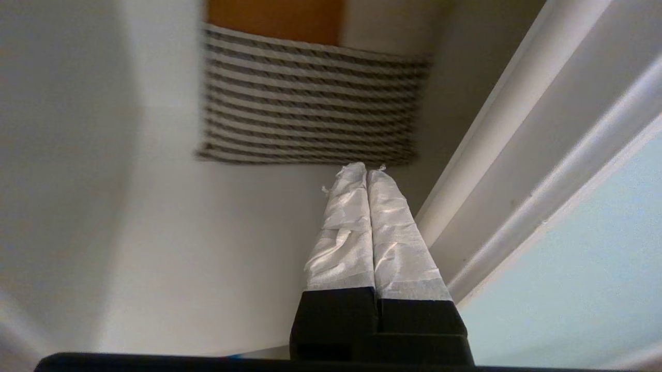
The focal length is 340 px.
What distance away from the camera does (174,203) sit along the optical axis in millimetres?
523

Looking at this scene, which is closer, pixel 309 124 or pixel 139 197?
pixel 139 197

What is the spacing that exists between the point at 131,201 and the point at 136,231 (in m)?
0.06

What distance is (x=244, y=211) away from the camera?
0.54 meters

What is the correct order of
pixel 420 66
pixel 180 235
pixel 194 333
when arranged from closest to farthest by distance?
pixel 194 333
pixel 180 235
pixel 420 66

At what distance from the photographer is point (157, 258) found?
45.4 cm

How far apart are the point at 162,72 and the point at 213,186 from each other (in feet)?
0.76

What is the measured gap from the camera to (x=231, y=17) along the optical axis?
1.709 ft

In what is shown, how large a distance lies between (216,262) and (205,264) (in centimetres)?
1.6

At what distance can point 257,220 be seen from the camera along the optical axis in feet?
1.75

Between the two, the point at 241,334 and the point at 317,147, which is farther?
the point at 317,147

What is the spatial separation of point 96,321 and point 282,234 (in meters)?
0.25

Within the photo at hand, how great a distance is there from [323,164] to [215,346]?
38.4cm

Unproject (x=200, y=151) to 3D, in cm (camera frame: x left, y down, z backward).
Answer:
(24.2, -7.3, -62.4)

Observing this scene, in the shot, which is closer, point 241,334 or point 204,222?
point 241,334

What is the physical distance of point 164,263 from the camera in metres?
0.45

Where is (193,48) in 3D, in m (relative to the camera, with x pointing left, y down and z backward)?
(0.242, -0.249, -0.585)

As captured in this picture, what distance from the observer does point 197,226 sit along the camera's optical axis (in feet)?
1.66

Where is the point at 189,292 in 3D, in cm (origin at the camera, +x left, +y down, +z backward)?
(18.2, 13.1, -42.9)

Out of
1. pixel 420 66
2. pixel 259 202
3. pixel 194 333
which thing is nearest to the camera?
pixel 194 333

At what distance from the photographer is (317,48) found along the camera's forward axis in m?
0.56

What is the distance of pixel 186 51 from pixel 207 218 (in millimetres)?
302

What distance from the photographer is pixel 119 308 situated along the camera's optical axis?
0.40 m
